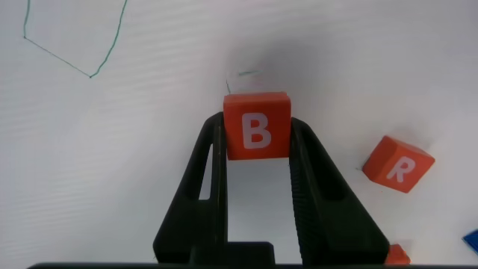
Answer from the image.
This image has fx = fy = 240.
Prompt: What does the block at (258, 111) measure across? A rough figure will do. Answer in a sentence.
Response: The estimated width of the block at (258, 111) is 3 centimetres.

